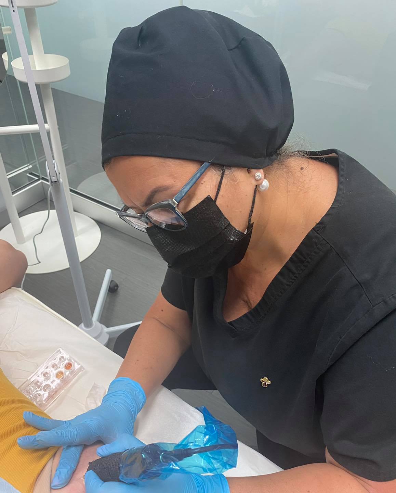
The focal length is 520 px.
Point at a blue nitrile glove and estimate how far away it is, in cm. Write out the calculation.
Position in the image: (87, 426)
Opposite edges: (22, 448), (144, 393)
Size in pixels = sqrt((144 - 22)**2 + (448 - 393)**2) = 134 px
Actual size ~ 19.8 cm
Depth = focal length * actual size / size in pixels = 520 * 19.8 / 134 = 76.8 cm
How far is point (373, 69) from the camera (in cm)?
110.7
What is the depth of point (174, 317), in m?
0.94
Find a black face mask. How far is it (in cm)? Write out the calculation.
Position in the image: (203, 241)
Opposite edges: (159, 252), (252, 228)
Size in pixels = sqrt((252 - 159)**2 + (252 - 228)**2) = 96 px
Actual size ~ 13.1 cm
Depth = focal length * actual size / size in pixels = 520 * 13.1 / 96 = 71.0 cm
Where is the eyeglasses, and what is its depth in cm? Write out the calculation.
Position in the image: (163, 210)
Opposite edges: (133, 227), (209, 165)
Size in pixels = sqrt((209 - 133)**2 + (227 - 165)**2) = 98 px
Actual size ~ 12.7 cm
Depth = focal length * actual size / size in pixels = 520 * 12.7 / 98 = 67.4 cm
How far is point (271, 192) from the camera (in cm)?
68.5
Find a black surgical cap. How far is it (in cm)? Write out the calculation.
Position in the image: (196, 92)
Opposite edges: (108, 80), (292, 104)
Size in pixels = sqrt((292 - 108)**2 + (104 - 80)**2) = 186 px
Actual size ~ 22.3 cm
Depth = focal length * actual size / size in pixels = 520 * 22.3 / 186 = 62.3 cm
